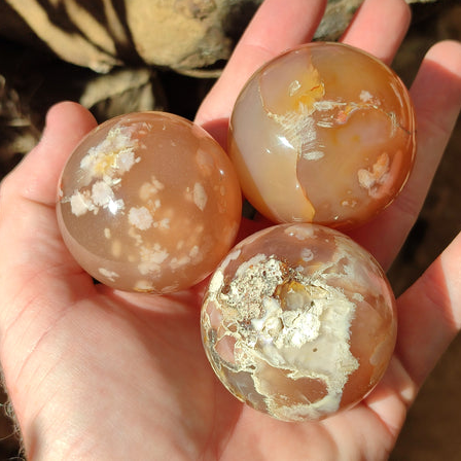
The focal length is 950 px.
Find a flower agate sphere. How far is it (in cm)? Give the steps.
Pixel: (298, 322)
Edge pixels: (257, 234), (342, 409)
Size in pixels = √((342 - 257)² + (409 - 234)²) = 195 px
Real size ≈ 4.7 cm
Depth = focal length × real size / size in pixels = 950 × 4.7 / 195 = 22.9 cm
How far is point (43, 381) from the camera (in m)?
0.241
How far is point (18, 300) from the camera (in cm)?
25.0
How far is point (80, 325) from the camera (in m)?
0.246
